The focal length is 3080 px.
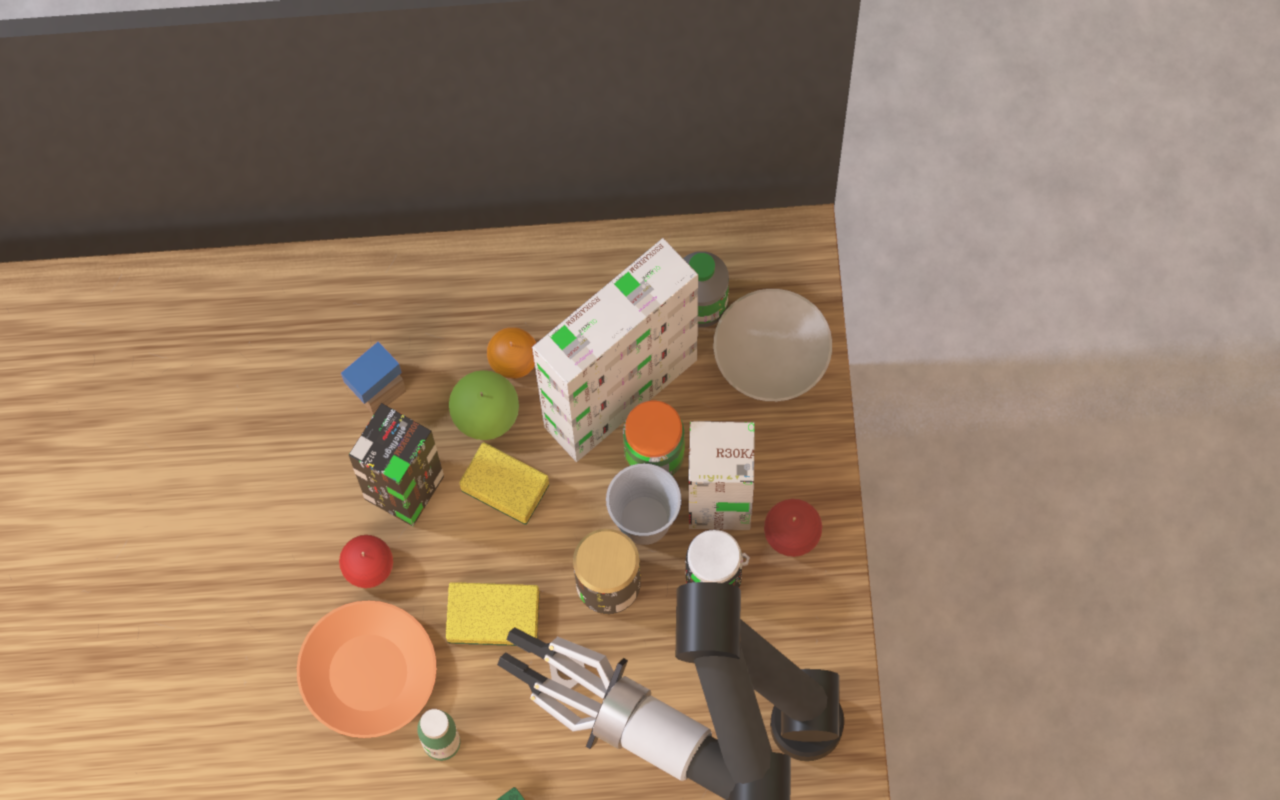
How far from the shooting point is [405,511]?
3.502 m

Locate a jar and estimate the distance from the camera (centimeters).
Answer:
(654, 436), 347.5 centimeters

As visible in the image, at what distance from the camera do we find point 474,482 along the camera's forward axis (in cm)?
353.8

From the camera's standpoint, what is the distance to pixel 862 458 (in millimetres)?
4427

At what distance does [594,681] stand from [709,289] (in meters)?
0.610

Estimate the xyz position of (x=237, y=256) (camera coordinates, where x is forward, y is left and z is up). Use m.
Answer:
(3.661, 0.478, 0.170)

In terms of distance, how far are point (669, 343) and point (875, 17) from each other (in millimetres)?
1312

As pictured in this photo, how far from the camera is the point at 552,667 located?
11.438ft

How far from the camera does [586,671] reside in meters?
3.106

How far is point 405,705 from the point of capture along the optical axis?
348.4 centimetres

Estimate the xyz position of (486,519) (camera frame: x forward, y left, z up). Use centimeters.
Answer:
(356.0, 17.7, -13.8)

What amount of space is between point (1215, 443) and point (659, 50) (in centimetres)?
144.1

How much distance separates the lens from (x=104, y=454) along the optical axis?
3590mm

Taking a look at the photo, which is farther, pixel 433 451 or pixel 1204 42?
pixel 1204 42

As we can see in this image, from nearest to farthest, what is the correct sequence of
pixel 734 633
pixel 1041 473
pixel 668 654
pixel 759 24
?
pixel 734 633, pixel 759 24, pixel 668 654, pixel 1041 473

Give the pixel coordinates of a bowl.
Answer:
(772, 345)

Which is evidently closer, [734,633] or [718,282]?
[734,633]

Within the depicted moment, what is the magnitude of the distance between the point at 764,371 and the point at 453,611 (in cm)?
46.1

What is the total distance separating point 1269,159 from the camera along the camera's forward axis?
4.555 meters
